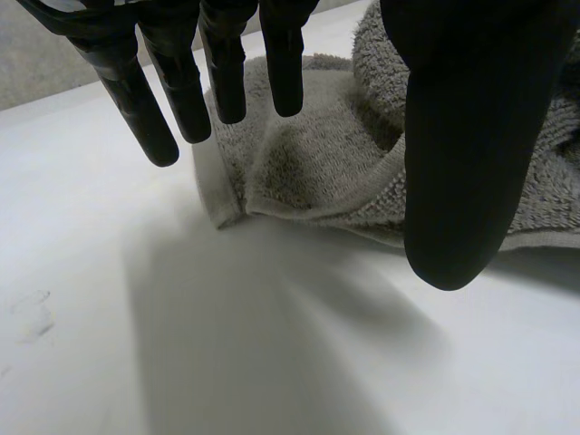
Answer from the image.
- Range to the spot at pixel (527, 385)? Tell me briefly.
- Depth: 4.9 inches.
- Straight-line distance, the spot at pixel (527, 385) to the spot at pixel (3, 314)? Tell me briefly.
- Approximately 8.8 inches.
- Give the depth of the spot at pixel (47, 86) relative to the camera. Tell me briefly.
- Roughly 23.4 inches.
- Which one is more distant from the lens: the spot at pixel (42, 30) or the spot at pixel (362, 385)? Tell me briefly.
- The spot at pixel (42, 30) lies farther out.
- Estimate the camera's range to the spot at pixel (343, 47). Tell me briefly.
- Looks like 18.4 inches.
